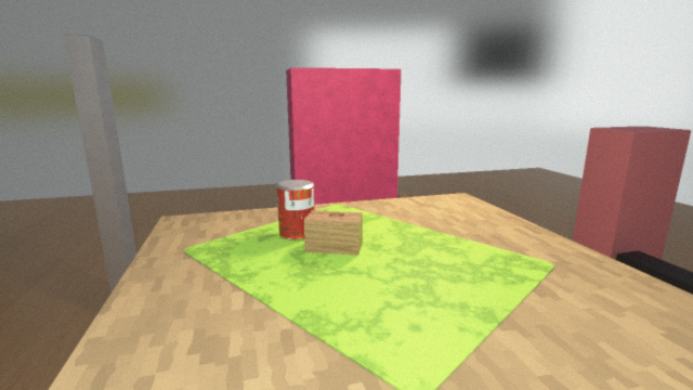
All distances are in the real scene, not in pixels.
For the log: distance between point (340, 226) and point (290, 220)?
117 mm.
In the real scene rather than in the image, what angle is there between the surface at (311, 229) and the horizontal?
90°.
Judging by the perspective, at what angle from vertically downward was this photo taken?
75°.
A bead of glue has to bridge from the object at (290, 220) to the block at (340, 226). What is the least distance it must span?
10 mm.
